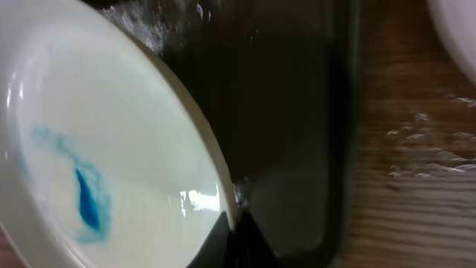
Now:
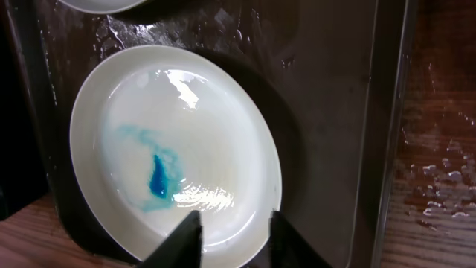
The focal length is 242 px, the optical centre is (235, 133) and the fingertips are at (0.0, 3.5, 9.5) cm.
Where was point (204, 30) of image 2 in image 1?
[164, 8]
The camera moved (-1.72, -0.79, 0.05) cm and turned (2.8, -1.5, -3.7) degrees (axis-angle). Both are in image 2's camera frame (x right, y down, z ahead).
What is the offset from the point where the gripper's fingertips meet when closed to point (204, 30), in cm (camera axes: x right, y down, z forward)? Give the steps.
In image 1: (164, 8)
Lens distortion: small
Without the rotation = (164, 8) rotated by (-2.8, 1.5, 3.7) degrees = (180, 19)
Disparity in x = 180 - 204 = -24 px
Pixels from centre = 180 - 235 = -55 px
Depth = (focal length * move right - pixels from centre * move ahead) / disparity = (242 * (-1.72) - (-55) * 0.05) / (-24) = (-416.24 - (-2.75)) / (-24) = -413.49 / (-24) = 17.2 cm
Right of the camera = (x - centre x) * depth / focal length = (204 - 235) * 17.2 / 242 = -2.2 cm
Down from the camera = (y - centre y) * depth / focal length = (30 - 133) * 17.2 / 242 = -7.3 cm
From the fingertips = (right, down, depth) - fingertips = (-2.2, -7.3, 17.2) - (0.0, 3.5, 9.5) = (-2.2, -10.8, 7.7) cm
If I closed now, would that point be between the fingertips? no
